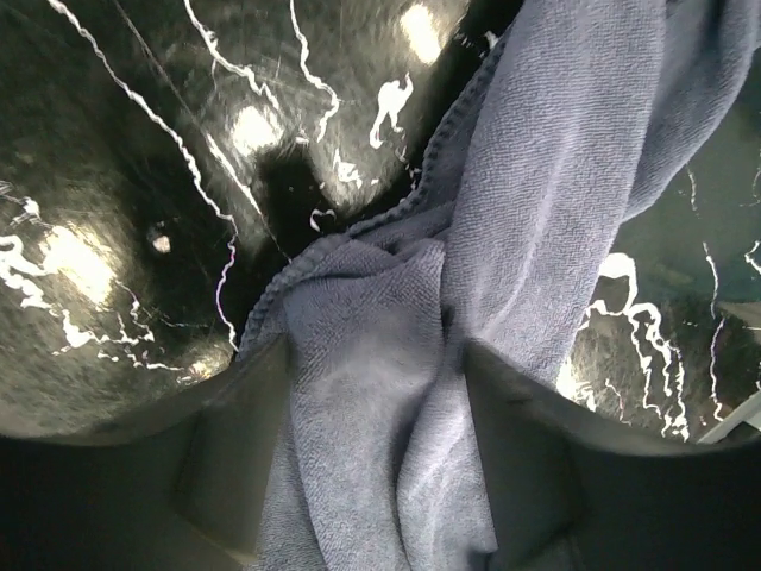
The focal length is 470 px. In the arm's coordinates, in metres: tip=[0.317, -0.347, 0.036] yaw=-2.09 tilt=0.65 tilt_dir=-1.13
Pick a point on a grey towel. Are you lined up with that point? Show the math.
Grey towel: at (596, 98)
Spot straight below the gripper: (376, 350)
Error right in the picture ~ 0.063 m
Error up in the picture ~ 0.077 m
Picture right, in the arm's axes = (cos(yaw), sin(yaw)) = (cos(-2.09), sin(-2.09)) = (-0.496, -0.868)
Picture up, in the arm's axes = (-sin(yaw), cos(yaw)) = (0.868, -0.496)
Move = error right * picture right + error up * picture up = 0.063 * (-0.496, -0.868) + 0.077 * (0.868, -0.496) = (0.036, -0.093) m
Target = tip + move = (0.317, -0.347) + (0.036, -0.093) = (0.353, -0.440) m
Distance to move = sqrt(0.036**2 + (-0.093)**2) = 0.100 m
Lined up (within 0.02 m)? 0.100 >= 0.02, so no
